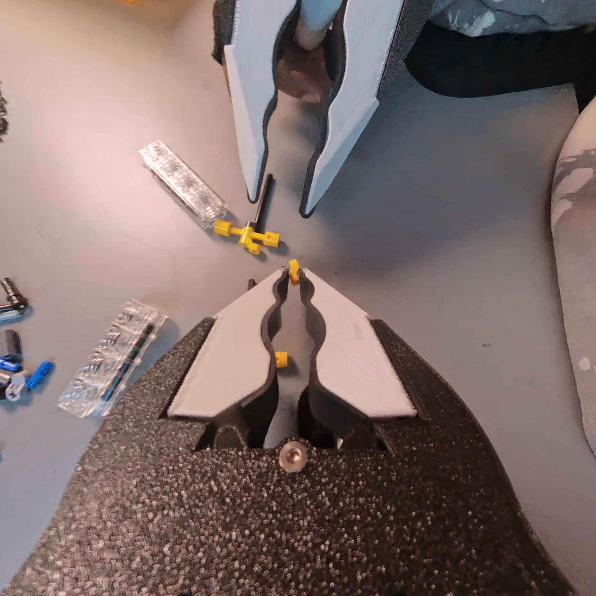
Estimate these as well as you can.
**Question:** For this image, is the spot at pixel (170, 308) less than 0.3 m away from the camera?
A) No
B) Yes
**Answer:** B

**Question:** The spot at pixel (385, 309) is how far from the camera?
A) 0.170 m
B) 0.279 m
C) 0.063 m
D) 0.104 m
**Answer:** A

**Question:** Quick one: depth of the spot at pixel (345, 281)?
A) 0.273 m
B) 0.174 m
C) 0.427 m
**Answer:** B

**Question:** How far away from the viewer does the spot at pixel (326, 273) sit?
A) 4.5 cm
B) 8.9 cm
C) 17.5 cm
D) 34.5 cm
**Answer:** C

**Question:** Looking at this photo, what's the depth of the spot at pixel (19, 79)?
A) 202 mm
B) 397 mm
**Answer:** A

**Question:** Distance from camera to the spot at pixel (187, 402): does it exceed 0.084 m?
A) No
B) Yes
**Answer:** A

